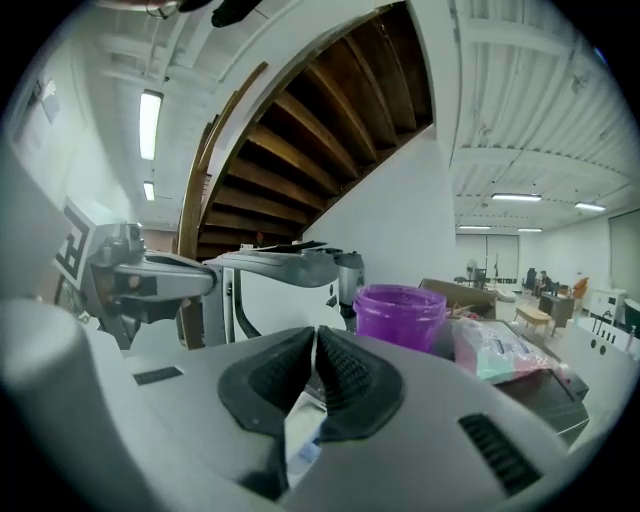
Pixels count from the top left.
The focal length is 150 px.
Input: Could you tell me how far apart point (364, 189) and the tub at (400, 312) really are (cm)? Return JSON.
Output: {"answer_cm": 166}
Input: Which of the two, the tub at (400, 312) or point (364, 189), is further from the camera? Return JSON.
Output: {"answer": "point (364, 189)"}
Input: Along the viewing direction, how far away is point (206, 170) (cm)? Return JSON.
Output: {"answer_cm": 109}
Input: So how far away from us is point (258, 242) in this picture (cm)? Return JSON.
Output: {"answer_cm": 153}
Input: Work out how far point (410, 195) is from the camera's viewpoint. (Unit: cm) Return JSON.
Output: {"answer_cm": 137}
